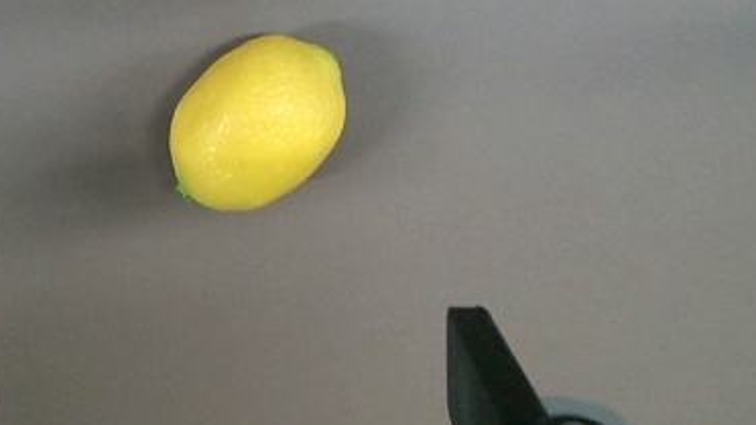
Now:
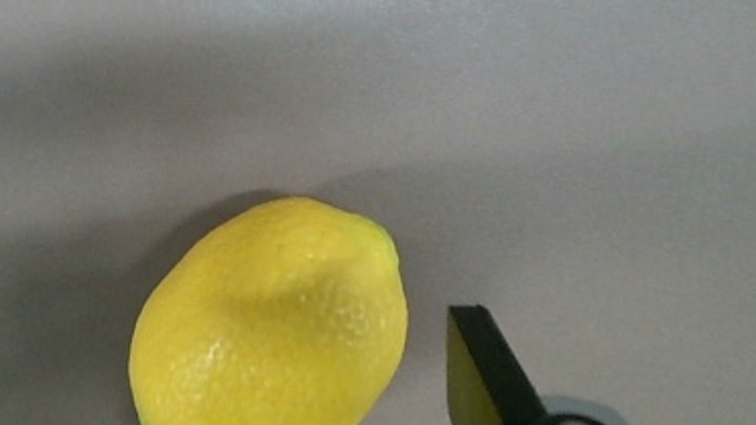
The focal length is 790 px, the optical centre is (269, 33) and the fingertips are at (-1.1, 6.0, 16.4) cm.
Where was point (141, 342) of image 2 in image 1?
[178, 122]
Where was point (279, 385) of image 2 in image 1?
[263, 141]
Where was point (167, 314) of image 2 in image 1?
[194, 105]
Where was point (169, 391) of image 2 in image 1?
[196, 147]
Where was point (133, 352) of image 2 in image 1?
[172, 128]
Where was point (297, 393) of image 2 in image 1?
[274, 146]
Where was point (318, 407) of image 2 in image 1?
[288, 156]
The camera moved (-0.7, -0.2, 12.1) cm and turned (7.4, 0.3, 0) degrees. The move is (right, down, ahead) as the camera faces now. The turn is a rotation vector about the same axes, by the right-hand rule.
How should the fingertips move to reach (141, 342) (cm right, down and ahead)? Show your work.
Same point in image 1: (178, 122)
Lens distortion: small
With the camera's turn undone = (178, 122) rotated by (-7.4, -0.3, 0) degrees = (172, 228)
Parallax in y = 228 − 342 = -114 px
Pixels from centre = 228 − 33 = 195 px
Depth = (focal length × move down − pixels from centre × move ahead) / parallax = (790 × (-0.2) − 195 × 12.1) / (-114) = (-158 − 2359.5) / (-114) = -2517.5 / (-114) = 22.1 cm
Right of the camera = (x − centre x) × depth / focal length = (141 − 269) × 22.1 / 790 = -3.6 cm
Down from the camera = (y − centre y) × depth / focal length = (342 − 33) × 22.1 / 790 = 8.6 cm
From the fingertips = (right, down, depth) − fingertips = (-3.6, 8.6, 22.1) − (-1.1, 6.0, 16.4) = (-2.5, 2.6, 5.7) cm
Would closing now pinch that exact spot? no
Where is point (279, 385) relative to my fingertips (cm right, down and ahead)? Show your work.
Same point in image 1: (263, 141)
Lens distortion: small
With the camera's turn undone = (263, 141) rotated by (-7.4, -0.3, 0) degrees = (259, 247)
Parallax in y = 247 − 385 = -138 px
Pixels from centre = 247 − 33 = 214 px
Depth = (focal length × move down − pixels from centre × move ahead) / parallax = (790 × (-0.2) − 214 × 12.1) / (-138) = (-158 − 2589.4) / (-138) = -2747.4 / (-138) = 19.9 cm
Right of the camera = (x − centre x) × depth / focal length = (279 − 269) × 19.9 / 790 = 0.3 cm
Down from the camera = (y − centre y) × depth / focal length = (385 − 33) × 19.9 / 790 = 8.9 cm
From the fingertips = (right, down, depth) − fingertips = (0.3, 8.9, 19.9) − (-1.1, 6.0, 16.4) = (1.4, 2.9, 3.5) cm
Would closing now pinch that exact spot? no
